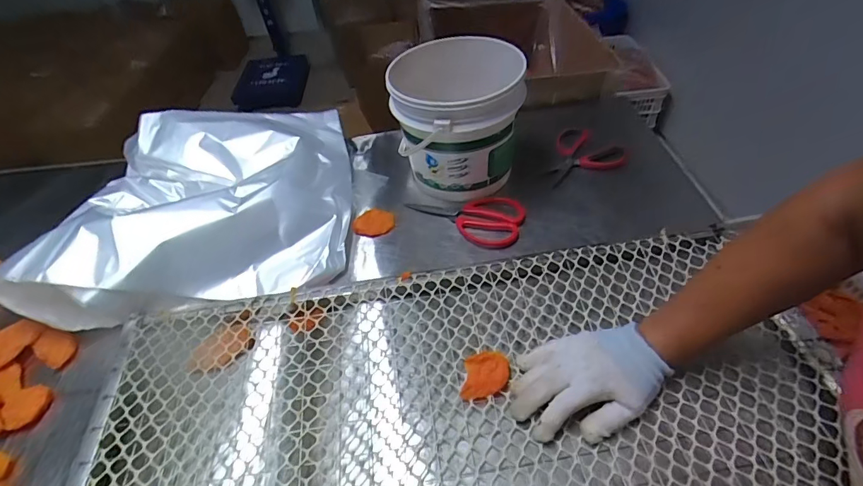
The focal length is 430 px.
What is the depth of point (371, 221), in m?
0.650
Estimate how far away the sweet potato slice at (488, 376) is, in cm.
48.3
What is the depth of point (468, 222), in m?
0.642
